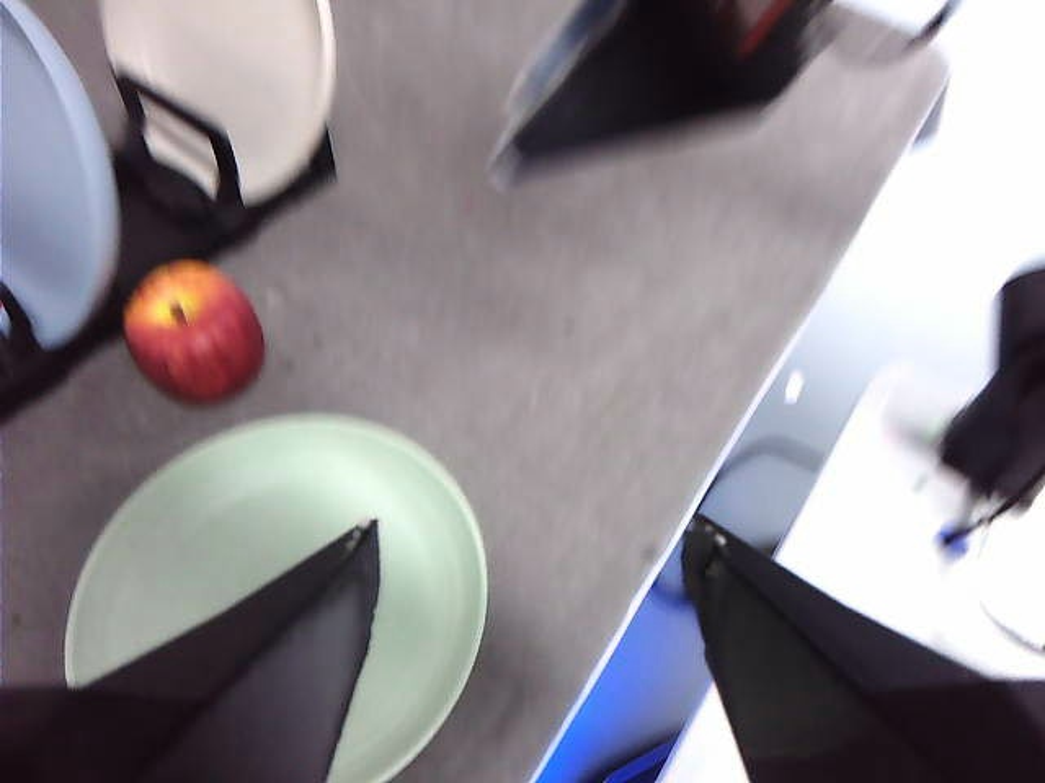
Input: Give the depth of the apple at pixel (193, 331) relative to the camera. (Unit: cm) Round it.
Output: 41 cm
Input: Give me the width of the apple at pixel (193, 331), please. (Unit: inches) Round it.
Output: 3 in
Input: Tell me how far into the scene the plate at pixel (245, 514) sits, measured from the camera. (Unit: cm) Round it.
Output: 41 cm
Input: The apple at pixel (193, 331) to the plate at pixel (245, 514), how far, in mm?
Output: 105 mm
